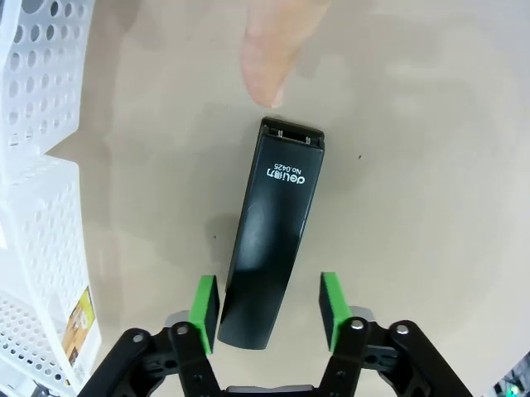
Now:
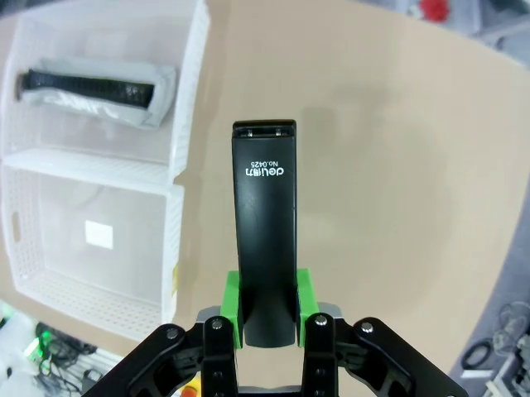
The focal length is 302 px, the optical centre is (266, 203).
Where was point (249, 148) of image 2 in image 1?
moved
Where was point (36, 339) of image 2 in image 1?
out of view
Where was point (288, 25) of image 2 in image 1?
out of view
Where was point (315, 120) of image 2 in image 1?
[366, 37]
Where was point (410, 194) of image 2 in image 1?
[505, 217]
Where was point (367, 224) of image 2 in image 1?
[426, 261]
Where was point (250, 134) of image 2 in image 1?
moved
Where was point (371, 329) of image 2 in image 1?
on the gripper
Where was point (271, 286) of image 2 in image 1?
moved
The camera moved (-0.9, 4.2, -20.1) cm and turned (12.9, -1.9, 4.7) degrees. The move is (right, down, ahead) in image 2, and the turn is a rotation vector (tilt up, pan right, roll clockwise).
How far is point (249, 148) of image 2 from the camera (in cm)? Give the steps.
In image 1: it moved, so can't triangulate
Estimated depth ≈ 11.3 cm
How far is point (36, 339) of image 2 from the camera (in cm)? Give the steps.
In image 1: out of view, so can't triangulate
Estimated depth ≈ 60.3 cm
